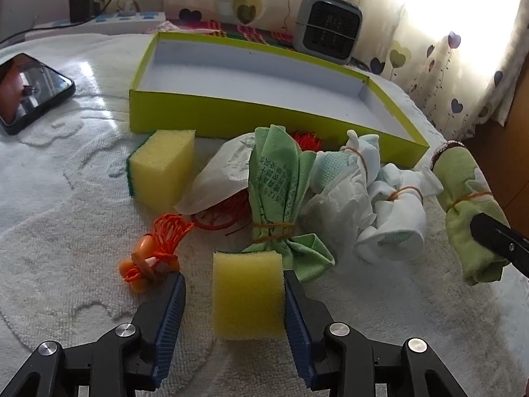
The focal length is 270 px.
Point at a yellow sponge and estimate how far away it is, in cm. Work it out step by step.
Position in the image: (248, 281)
Opposite edges: (213, 295), (285, 295)
Size in pixels = 285 - 213 = 72 px
Real size ~ 2.8 cm
Depth = focal length * real size / size in pixels = 270 * 2.8 / 72 = 10.5 cm
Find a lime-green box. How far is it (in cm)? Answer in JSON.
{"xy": [214, 86], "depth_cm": 23.8}
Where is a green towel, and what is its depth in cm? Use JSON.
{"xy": [455, 167], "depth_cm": 15.6}
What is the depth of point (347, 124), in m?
0.187
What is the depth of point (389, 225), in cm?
13.5
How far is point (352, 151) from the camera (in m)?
0.169
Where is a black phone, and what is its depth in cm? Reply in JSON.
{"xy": [23, 88], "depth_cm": 18.1}
